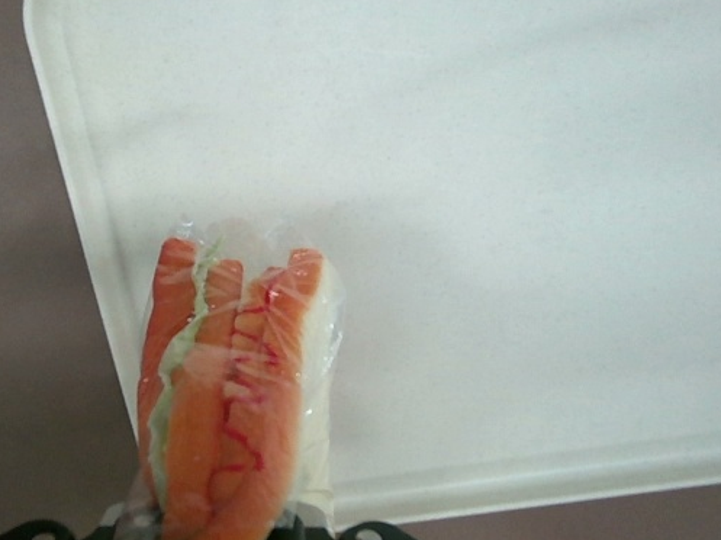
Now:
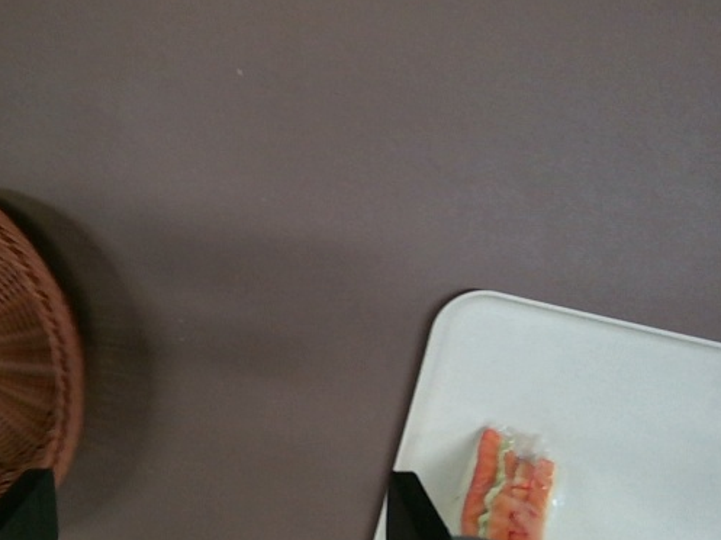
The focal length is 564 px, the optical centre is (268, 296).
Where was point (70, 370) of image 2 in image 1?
out of view
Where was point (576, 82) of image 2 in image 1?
out of view
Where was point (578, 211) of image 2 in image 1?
out of view
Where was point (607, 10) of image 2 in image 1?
out of view
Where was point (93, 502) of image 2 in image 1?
out of view
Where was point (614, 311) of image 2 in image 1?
out of view
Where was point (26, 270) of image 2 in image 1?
out of view
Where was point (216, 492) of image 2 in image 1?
out of view
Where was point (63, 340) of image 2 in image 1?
out of view
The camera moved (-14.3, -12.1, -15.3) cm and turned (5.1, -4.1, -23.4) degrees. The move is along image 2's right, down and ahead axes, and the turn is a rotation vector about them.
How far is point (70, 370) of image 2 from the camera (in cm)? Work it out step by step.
In image 1: out of view, so can't triangulate
Depth ≈ 38.4 cm
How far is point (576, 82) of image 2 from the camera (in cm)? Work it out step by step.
In image 1: out of view, so can't triangulate
Depth ≈ 34.9 cm
